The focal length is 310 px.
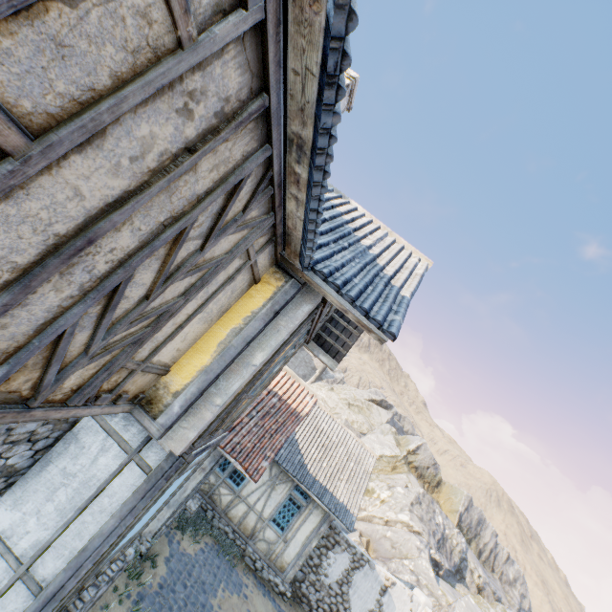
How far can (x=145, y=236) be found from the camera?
2.14 meters

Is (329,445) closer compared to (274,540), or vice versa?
(274,540)

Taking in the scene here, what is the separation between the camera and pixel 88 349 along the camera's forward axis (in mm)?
2451

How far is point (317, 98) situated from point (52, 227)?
174 cm

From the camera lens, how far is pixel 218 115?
6.33ft

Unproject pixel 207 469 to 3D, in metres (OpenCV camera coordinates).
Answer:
(-2.83, 4.66, 8.74)

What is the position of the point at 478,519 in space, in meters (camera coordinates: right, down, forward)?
(17.75, 21.98, 31.47)

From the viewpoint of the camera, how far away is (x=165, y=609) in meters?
7.34

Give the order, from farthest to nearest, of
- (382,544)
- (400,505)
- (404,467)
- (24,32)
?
(404,467) → (400,505) → (382,544) → (24,32)

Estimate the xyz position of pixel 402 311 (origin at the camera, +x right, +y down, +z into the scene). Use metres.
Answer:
(1.51, 0.08, 4.82)

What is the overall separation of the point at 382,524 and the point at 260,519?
14641 mm

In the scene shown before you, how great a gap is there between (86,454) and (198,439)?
163cm

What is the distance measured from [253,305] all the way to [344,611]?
49.8ft

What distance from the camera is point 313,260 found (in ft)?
14.5

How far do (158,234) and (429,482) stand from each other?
131 feet

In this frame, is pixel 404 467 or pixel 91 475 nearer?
pixel 91 475

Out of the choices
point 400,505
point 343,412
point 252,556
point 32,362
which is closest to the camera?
point 32,362

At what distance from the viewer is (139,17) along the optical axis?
4.13 ft

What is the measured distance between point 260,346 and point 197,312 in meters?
1.20

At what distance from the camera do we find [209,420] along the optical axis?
419cm

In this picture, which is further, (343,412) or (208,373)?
(343,412)

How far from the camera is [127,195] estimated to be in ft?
5.90

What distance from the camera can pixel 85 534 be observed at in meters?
4.12
